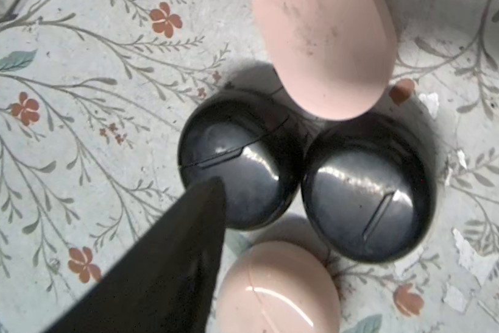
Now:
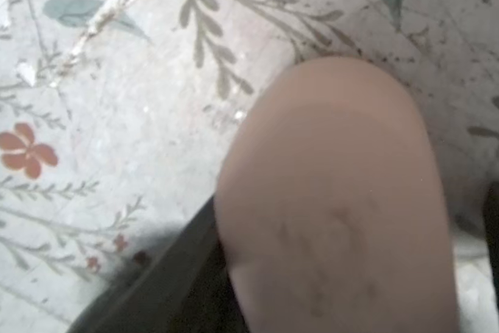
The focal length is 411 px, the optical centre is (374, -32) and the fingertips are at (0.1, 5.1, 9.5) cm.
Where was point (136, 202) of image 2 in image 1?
[225, 47]
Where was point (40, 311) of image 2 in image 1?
[171, 129]
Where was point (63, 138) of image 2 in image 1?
[184, 9]
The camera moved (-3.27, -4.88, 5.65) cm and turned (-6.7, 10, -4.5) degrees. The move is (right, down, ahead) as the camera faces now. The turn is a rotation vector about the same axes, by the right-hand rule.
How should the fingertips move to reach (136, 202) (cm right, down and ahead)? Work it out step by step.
In image 1: (225, 47)
Lens distortion: small
Corrected for the turn = (225, 47) rotated by (6.7, -10, 4.5) degrees = (136, -13)
Parallax in y = -13 − 202 = -215 px
Pixels from centre = -13 − (-32) = 19 px
Depth = (focal length × move down − pixels from centre × move ahead) / parallax = (411 × (-4.88) − 19 × 5.65) / (-215) = (-2005.68 − 107.35) / (-215) = -2113.03 / (-215) = 9.8 cm
Right of the camera ≈ -5.7 cm
Down from the camera ≈ 5.2 cm
Offset = (right, down, depth) − fingertips = (-5.7, 5.2, 9.8) − (0.1, 5.1, 9.5) = (-5.8, 0.1, 0.3) cm
Between the fingers? no
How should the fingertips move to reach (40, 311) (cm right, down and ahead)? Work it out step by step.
In image 1: (171, 129)
Lens distortion: small
Corrected for the turn = (171, 129) rotated by (6.7, -10, 4.5) degrees = (71, 70)
Parallax in y = 70 − 311 = -241 px
Pixels from centre = 70 − (-32) = 102 px
Depth = (focal length × move down − pixels from centre × move ahead) / parallax = (411 × (-4.88) − 102 × 5.65) / (-241) = (-2005.68 − 576.3) / (-241) = -2581.98 / (-241) = 10.7 cm
Right of the camera ≈ -8.7 cm
Down from the camera ≈ 8.4 cm
Offset = (right, down, depth) − fingertips = (-8.7, 8.4, 10.7) − (0.1, 5.1, 9.5) = (-8.8, 3.3, 1.2) cm
Between the fingers? no
